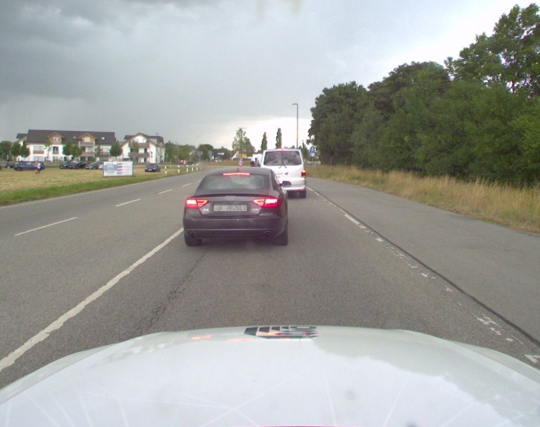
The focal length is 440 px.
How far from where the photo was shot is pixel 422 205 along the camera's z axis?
15742 millimetres

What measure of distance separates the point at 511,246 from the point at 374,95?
44486mm

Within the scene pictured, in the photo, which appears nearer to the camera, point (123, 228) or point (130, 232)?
point (130, 232)

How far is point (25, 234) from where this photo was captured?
31.9 feet

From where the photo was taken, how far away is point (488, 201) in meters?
13.7

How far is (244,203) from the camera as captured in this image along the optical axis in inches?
283

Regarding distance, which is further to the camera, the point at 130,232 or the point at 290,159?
the point at 290,159

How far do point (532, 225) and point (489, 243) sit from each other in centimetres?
352

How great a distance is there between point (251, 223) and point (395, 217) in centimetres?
609

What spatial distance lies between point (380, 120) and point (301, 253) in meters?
39.2

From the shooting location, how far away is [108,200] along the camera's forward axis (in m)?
17.7

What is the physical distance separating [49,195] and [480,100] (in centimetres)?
2069

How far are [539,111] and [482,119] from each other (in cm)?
457

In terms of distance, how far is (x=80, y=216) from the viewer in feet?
41.8

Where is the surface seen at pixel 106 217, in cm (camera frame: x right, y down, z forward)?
(-449, 7, 1228)

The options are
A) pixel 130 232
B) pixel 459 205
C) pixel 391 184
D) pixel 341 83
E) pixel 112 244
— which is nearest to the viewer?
pixel 112 244

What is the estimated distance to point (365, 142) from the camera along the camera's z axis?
40.9 metres

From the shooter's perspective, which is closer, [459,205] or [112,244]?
[112,244]

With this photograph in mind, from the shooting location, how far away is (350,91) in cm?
6780

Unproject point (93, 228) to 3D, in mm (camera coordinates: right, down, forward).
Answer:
(-4012, 307, 10247)

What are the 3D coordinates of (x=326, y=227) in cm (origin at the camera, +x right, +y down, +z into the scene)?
(127, 27, 997)

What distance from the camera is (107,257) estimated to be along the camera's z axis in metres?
7.21

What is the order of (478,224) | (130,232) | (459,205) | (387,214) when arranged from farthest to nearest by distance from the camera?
(459,205), (387,214), (478,224), (130,232)
